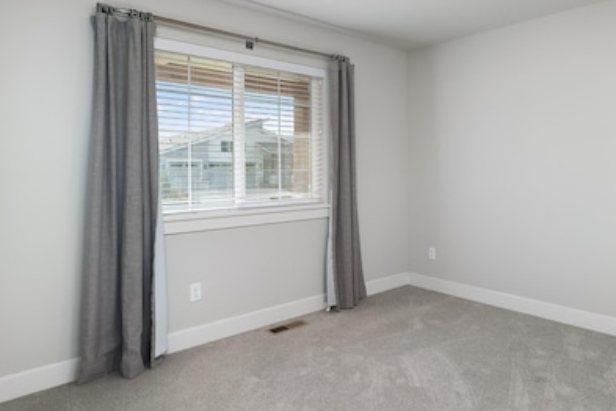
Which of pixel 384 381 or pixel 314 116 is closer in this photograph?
pixel 384 381

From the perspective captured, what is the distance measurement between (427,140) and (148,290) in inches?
112

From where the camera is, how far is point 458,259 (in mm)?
4263

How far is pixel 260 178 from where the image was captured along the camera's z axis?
372cm

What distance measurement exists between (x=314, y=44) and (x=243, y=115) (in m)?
0.93

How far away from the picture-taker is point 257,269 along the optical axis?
146 inches

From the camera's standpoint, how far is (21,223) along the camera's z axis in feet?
9.04

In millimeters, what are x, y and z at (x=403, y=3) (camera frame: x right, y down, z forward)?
(716, -1503, 3226)

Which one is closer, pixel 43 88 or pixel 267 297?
pixel 43 88

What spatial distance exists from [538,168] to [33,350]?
363cm

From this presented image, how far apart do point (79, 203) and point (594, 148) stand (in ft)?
11.5

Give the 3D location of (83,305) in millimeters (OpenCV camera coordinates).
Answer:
(-1258, 556, 2880)

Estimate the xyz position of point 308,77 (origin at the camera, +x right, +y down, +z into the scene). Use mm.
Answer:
(14, -1109, 3898)

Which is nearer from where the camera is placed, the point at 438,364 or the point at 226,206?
the point at 438,364

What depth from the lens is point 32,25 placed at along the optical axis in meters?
2.71

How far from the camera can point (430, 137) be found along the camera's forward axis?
4427mm

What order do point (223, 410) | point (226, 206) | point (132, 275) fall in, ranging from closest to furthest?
point (223, 410) → point (132, 275) → point (226, 206)

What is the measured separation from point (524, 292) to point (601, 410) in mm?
1591

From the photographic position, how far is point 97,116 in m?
2.83

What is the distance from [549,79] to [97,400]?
371 centimetres

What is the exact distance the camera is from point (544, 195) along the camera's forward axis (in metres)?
3.51

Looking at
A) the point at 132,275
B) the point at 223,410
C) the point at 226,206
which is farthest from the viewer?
the point at 226,206

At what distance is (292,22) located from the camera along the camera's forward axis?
12.2 feet
